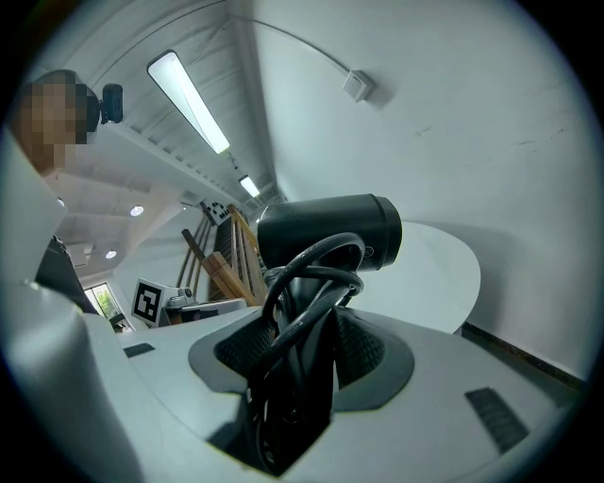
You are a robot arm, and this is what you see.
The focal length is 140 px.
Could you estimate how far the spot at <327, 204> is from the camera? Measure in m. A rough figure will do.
0.12 m
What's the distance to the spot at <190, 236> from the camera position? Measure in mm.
3285 mm
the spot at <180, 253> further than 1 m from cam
yes
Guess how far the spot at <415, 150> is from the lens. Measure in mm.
371 mm
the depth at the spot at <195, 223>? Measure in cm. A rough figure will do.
406 cm
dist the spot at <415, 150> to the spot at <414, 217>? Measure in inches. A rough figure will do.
12 in
